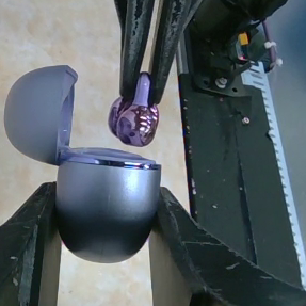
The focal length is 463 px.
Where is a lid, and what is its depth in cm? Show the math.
Position in the image: (33, 113)
Edges: (33, 159), (44, 67)
Apparent size = √((44 − 33)² + (159 − 67)²) = 93 px
True size ≈ 2.5 cm
Distance from the camera = focal length × true size / apparent size = 463 × 2.5 / 93 = 12.4 cm
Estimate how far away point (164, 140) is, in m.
0.48
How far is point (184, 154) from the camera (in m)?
0.49
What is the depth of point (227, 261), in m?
0.09
